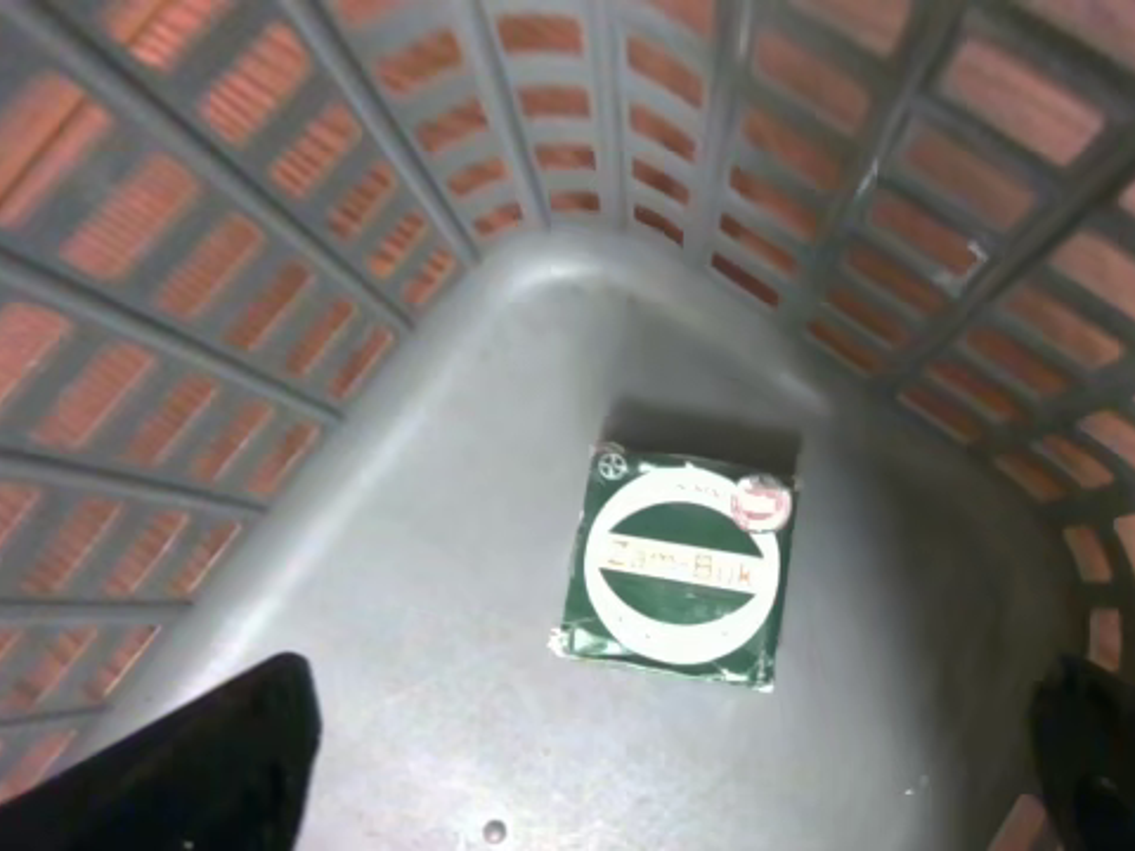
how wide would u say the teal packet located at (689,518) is 6.0 cm or so.
